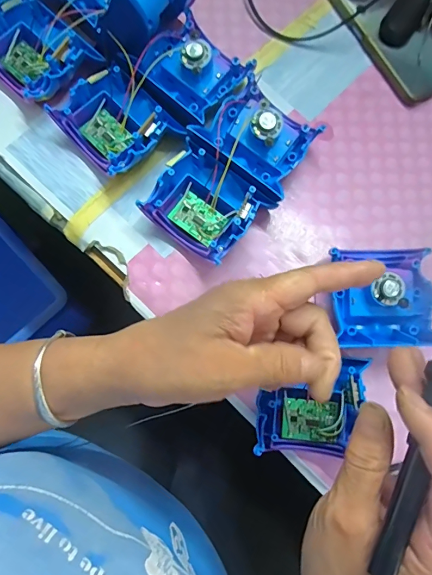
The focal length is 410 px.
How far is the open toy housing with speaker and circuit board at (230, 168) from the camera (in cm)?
35.4
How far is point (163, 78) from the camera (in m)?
0.335
